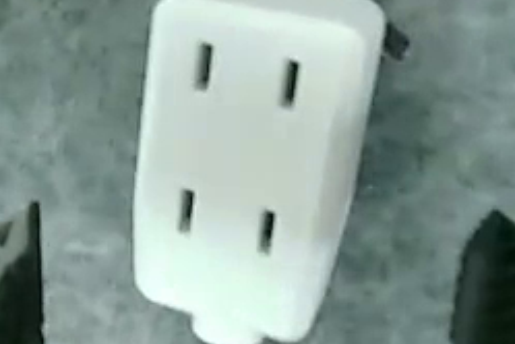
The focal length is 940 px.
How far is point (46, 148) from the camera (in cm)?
16.0
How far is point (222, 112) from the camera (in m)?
0.133
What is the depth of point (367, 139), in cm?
14.3
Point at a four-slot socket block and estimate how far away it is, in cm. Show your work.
Location: (255, 166)
Edges: (138, 145), (354, 184)
Span in pixels = sqrt((354 - 138)**2 + (184 - 145)**2) = 219 px
True span ~ 3.1 cm
Distance = focal length * true span / span in pixels = 940 * 3.1 / 219 = 13.3 cm
